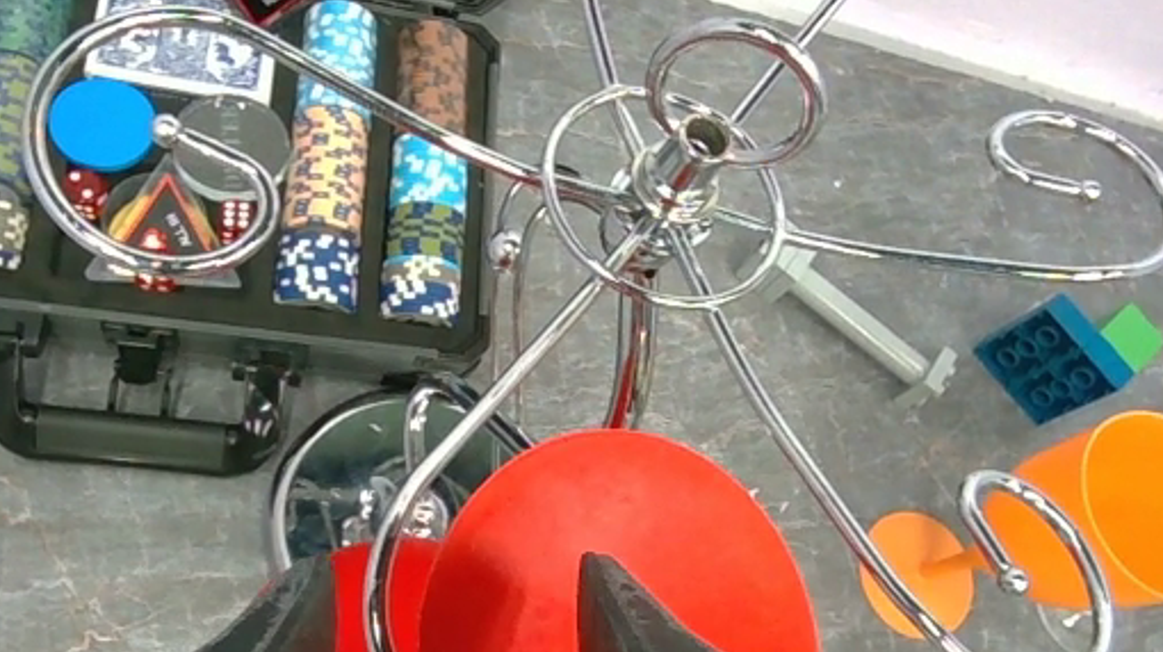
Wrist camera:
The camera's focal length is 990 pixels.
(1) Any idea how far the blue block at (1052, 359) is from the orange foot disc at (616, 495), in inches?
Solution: Approximately 21 in.
